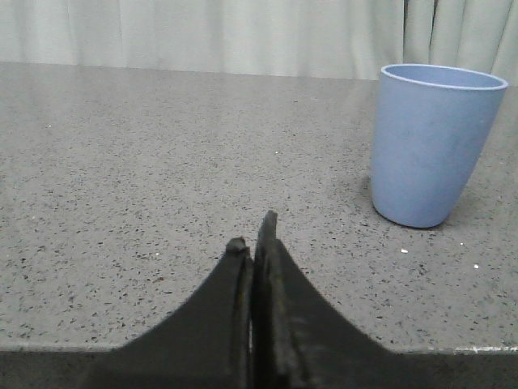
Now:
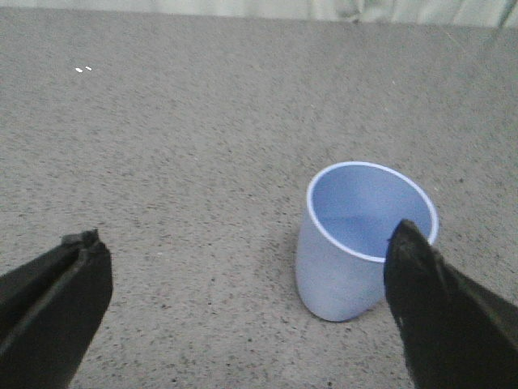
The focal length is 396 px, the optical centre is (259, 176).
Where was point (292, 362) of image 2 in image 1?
[377, 249]
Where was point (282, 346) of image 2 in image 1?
[364, 238]
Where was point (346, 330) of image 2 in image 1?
[430, 235]
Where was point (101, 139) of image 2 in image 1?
[181, 125]
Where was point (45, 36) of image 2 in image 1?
[134, 80]
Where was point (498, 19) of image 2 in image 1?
out of view
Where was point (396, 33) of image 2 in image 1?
hidden
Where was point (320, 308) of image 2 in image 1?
[402, 203]
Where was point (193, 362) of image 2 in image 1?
hidden
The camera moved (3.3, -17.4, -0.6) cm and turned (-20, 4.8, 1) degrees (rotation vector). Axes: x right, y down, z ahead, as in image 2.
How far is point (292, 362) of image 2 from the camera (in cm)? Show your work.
Match in image 1: (377, 249)
Lens distortion: small
Without the rotation = (377, 249) rotated by (20, -4.8, -1) degrees = (341, 107)
Parallax in y = 107 - 362 = -255 px
Pixels from centre = 107 - 176 = -69 px
Depth = (focal length * move down - pixels from centre * move ahead) / parallax = (396 * (-17.4) - (-69) * (-0.6)) / (-255) = (-6890.4 - 41.4) / (-255) = -6931.8 / (-255) = 27.2 cm
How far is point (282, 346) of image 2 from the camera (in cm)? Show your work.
Match in image 1: (364, 238)
Lens distortion: small
Without the rotation = (364, 238) rotated by (20, -4.8, -1) degrees = (329, 97)
Parallax in y = 97 - 346 = -249 px
Pixels from centre = 97 - 176 = -79 px
Depth = (focal length * move down - pixels from centre * move ahead) / parallax = (396 * (-17.4) - (-79) * (-0.6)) / (-249) = (-6890.4 - 47.4) / (-249) = -6937.8 / (-249) = 27.9 cm
